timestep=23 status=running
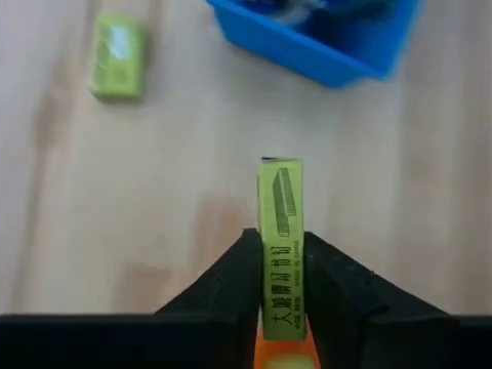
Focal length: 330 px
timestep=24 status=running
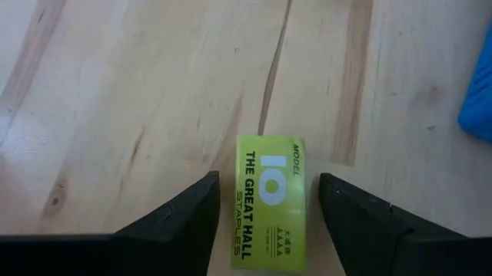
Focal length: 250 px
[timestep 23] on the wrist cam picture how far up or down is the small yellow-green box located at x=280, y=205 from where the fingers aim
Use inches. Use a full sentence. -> In the wrist view, the vertical jog that puts the tool tip in line with the small yellow-green box located at x=280, y=205 is 0.8 in up.
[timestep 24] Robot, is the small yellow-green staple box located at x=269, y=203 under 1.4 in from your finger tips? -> Yes.
